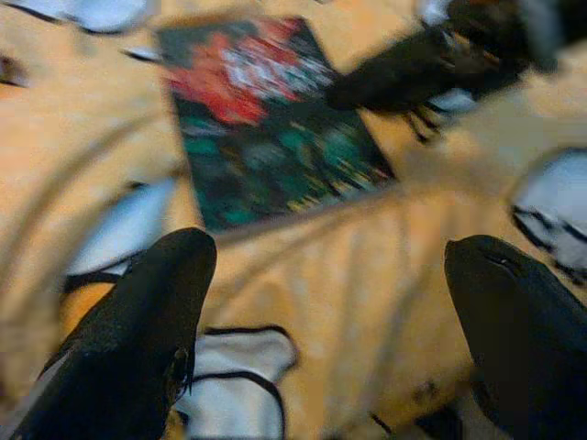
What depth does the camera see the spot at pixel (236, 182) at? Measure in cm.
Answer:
25.2 centimetres.
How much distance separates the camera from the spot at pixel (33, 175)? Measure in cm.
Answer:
22.1 centimetres.
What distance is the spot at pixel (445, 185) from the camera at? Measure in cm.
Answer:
27.4 centimetres.
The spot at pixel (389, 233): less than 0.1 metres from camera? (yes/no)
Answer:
No.
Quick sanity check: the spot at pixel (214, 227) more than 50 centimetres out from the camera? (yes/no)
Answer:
No.
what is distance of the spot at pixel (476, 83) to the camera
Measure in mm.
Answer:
198 millimetres.
